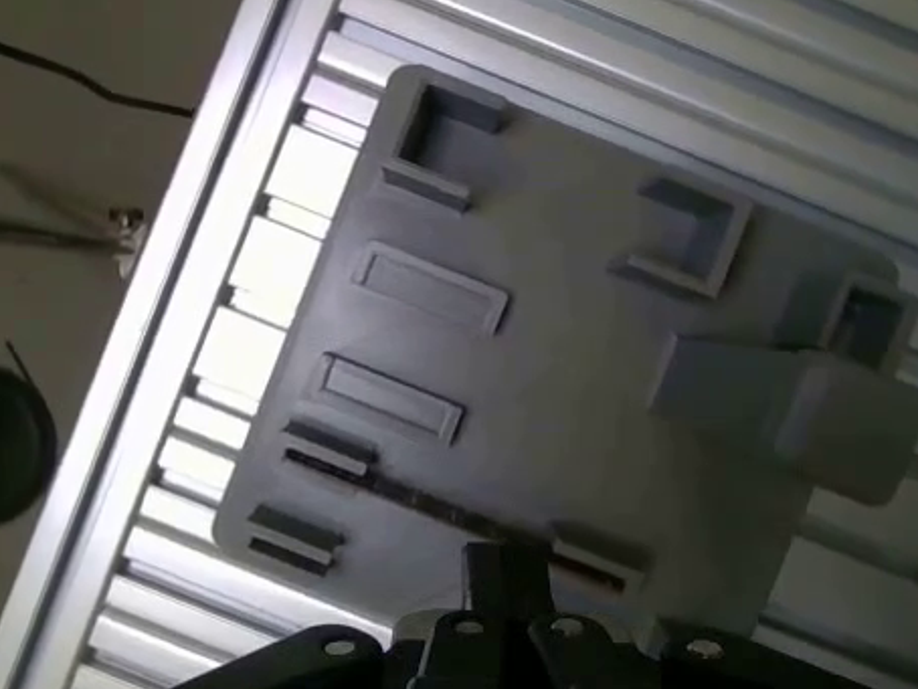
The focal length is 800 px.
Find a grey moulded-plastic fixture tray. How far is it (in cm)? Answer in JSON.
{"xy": [567, 348], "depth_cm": 31.3}
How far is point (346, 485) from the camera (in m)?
0.300
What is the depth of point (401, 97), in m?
0.313
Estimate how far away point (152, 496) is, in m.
0.324
